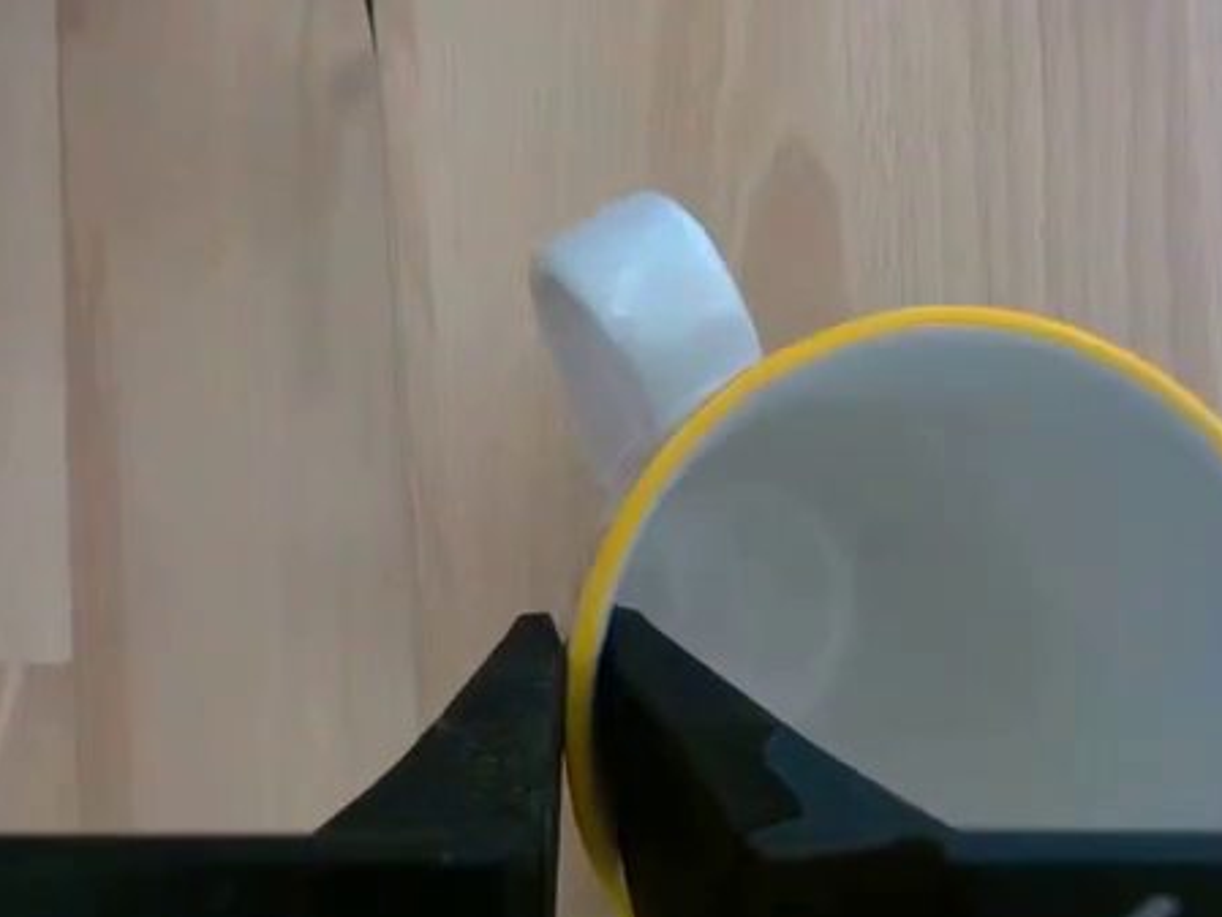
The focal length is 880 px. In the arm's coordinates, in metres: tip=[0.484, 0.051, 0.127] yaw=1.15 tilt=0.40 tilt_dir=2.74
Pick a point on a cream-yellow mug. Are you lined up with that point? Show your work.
Cream-yellow mug: pixel (953, 531)
Going straight down, the gripper lands at: (551, 590)
Gap right in the picture ≈ 0.046 m
Gap up in the picture ≈ 0.014 m
Picture right, in the arm's axes = (cos(yaw), sin(yaw)) = (cos(1.15), sin(1.15)) = (0.408, 0.913)
Picture up, in the arm's axes = (-sin(yaw), cos(yaw)) = (-0.913, 0.408)
Move = gap right · picture right + gap up · picture up = 0.046 · (0.408, 0.913) + 0.014 · (-0.913, 0.408) = (0.006, 0.048) m
New position = tip + move = (0.484, 0.051) + (0.006, 0.048) = (0.490, 0.099) m
Length of the move = √(0.006² + 0.048²) = 0.048 m
Lined up (within 0.02 m)? 0.048 ≥ 0.02, so no
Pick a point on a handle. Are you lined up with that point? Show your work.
Handle: pixel (646, 322)
Going straight down, the gripper lands at: (551, 590)
Gap right in the picture ≈ 0.006 m
Gap up in the picture ≈ 0.038 m
Picture right, in the arm's axes = (cos(yaw), sin(yaw)) = (cos(1.15), sin(1.15)) = (0.408, 0.913)
Picture up, in the arm's axes = (-sin(yaw), cos(yaw)) = (-0.913, 0.408)
Move = gap right · picture right + gap up · picture up = 0.006 · (0.408, 0.913) + 0.038 · (-0.913, 0.408) = (-0.032, 0.021) m
New position = tip + move = (0.484, 0.051) + (-0.032, 0.021) = (0.452, 0.072) m
Length of the move = √((-0.032)² + 0.021²) = 0.038 m
Lined up (within 0.02 m)? 0.038 ≥ 0.02, so no
